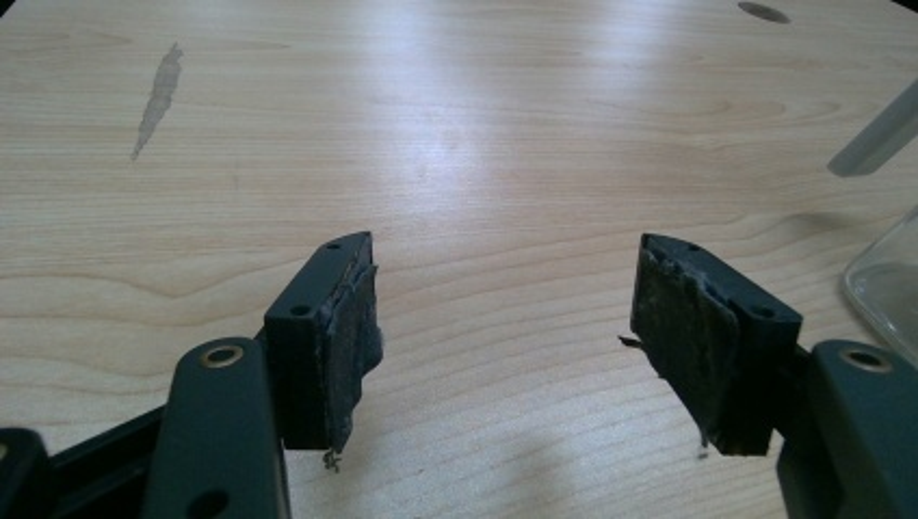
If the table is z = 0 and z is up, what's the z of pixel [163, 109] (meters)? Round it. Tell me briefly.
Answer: Pixel [163, 109] is 0.00 metres above the table.
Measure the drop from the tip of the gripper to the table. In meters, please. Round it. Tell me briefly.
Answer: The tool tip's height over the table is 0.04 metres.
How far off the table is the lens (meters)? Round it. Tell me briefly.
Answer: The camera is 0.12 metres above the table.
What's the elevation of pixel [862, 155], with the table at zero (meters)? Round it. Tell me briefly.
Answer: Relative to the table, the height of pixel [862, 155] is 0.03 metres.
